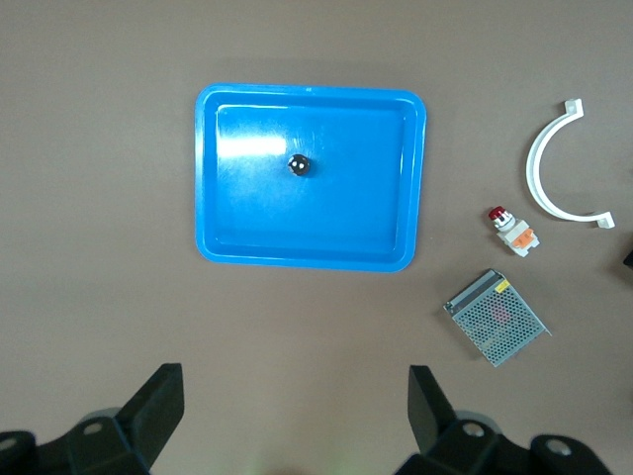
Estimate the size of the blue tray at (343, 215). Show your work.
True size ≈ 33.5 cm
Opposite edges: (195, 171), (419, 182)
Size in the image = sqrt((419 - 195)^2 + (182 - 171)^2) = 224 px
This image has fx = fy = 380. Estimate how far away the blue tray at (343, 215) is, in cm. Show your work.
Depth = focal length * true size / size in the image = 380 * 33.5 / 224 = 56.8 cm
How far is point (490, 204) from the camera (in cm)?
59.2
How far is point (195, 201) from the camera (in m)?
0.608
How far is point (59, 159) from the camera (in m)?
0.605
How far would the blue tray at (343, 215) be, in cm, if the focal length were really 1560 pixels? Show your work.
Depth = focal length * true size / size in the image = 1560 * 33.5 / 224 = 233.3 cm
